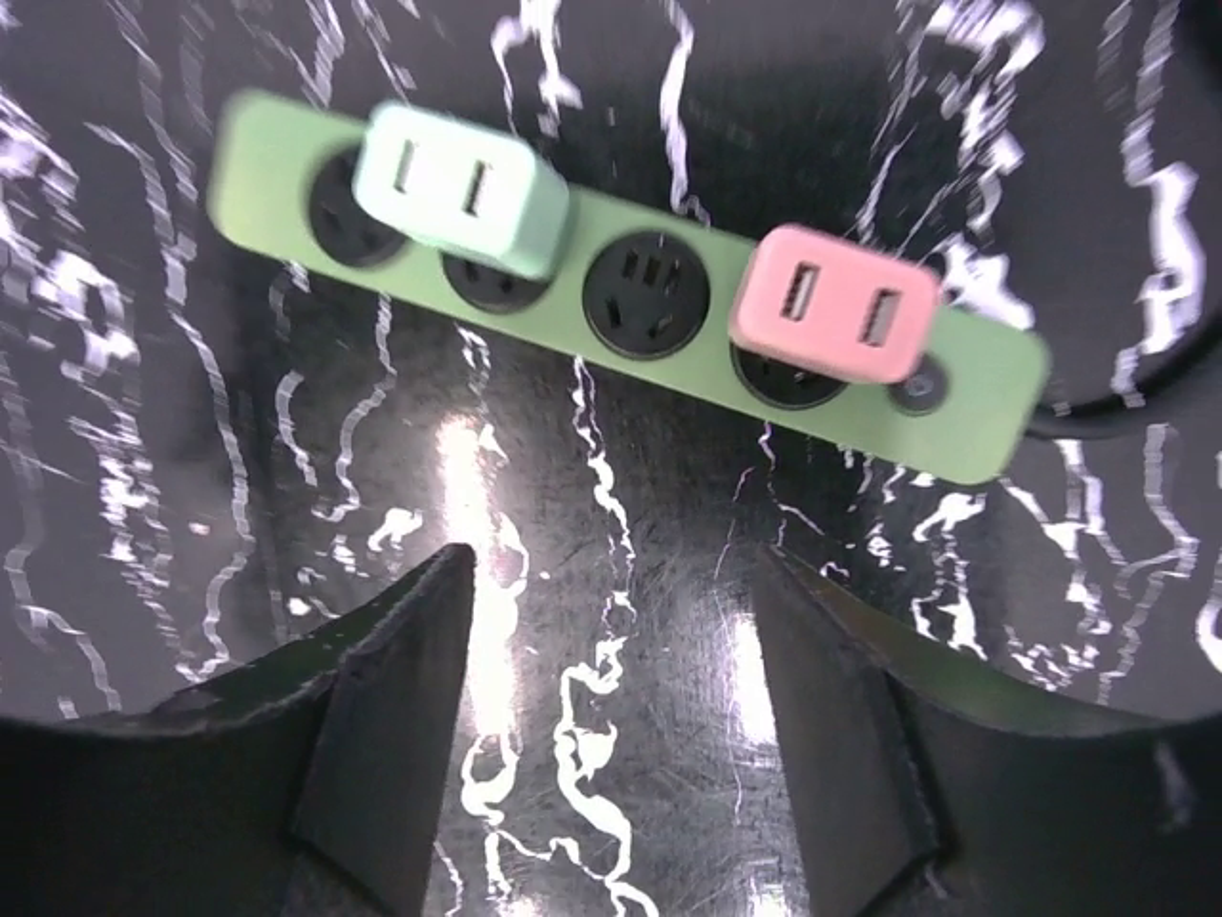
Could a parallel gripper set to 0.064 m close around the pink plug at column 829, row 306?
yes
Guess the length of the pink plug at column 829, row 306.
0.042 m
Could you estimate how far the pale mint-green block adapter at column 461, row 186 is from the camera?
0.169 m
